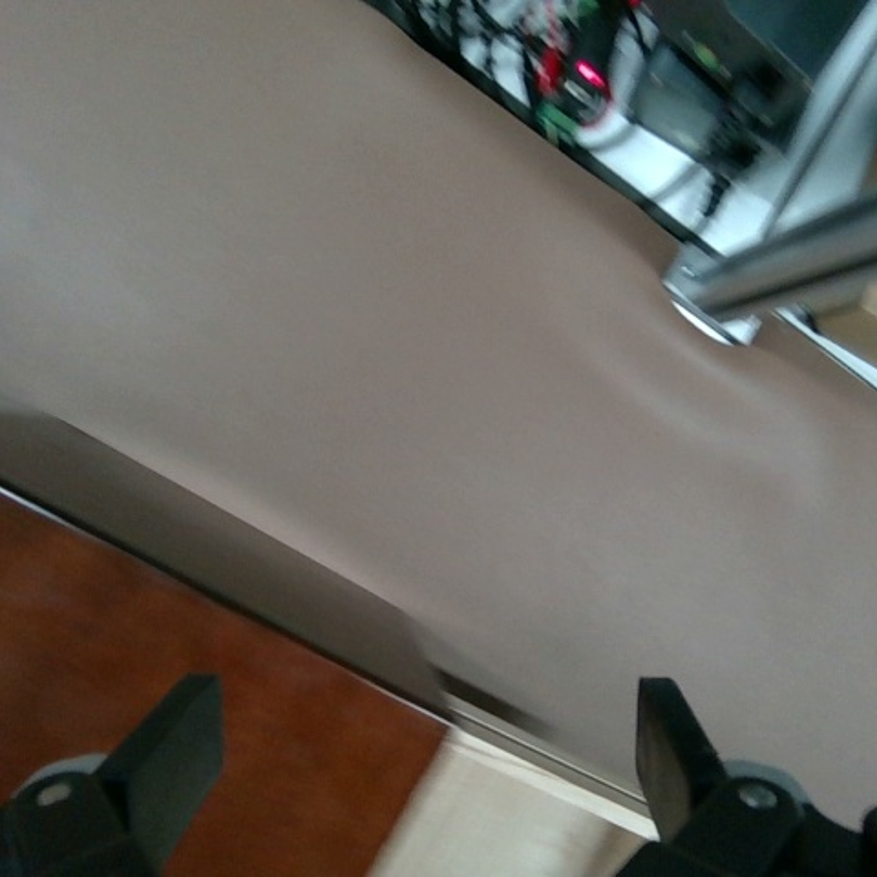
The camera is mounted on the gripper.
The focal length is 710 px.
Along the approach direction, how far must the gripper still advance to reach the aluminium post at pixel (870,238)? Roughly is fine.
16 centimeters
Where does the aluminium post at pixel (870,238) sit, left or right, with respect to the gripper?
Right
